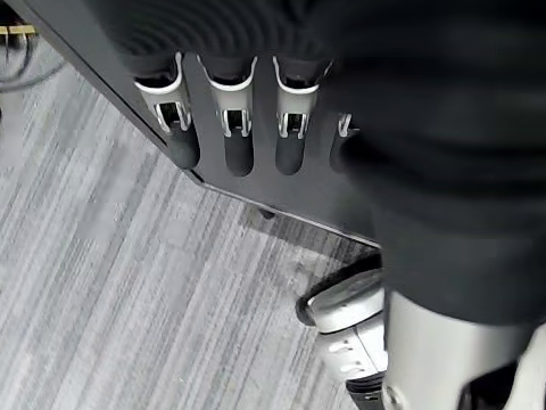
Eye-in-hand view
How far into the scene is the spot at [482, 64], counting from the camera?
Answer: Depth: 4.2 cm.
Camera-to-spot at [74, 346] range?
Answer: The camera is 68.1 cm from the spot at [74, 346].
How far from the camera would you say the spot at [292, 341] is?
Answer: The camera is 60.6 cm from the spot at [292, 341].
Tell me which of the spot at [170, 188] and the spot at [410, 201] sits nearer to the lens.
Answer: Should be the spot at [410, 201].
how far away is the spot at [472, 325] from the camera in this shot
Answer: About 9.4 cm.
